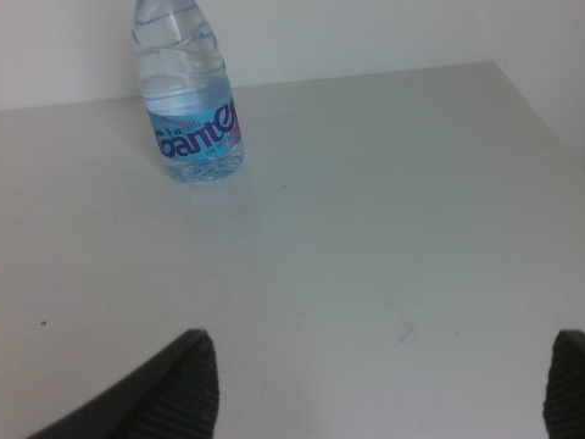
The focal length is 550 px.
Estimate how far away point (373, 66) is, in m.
0.644
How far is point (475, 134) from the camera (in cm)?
50.7
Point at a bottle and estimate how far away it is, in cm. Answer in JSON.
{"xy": [179, 62], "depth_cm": 40.6}
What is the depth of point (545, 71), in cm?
67.7
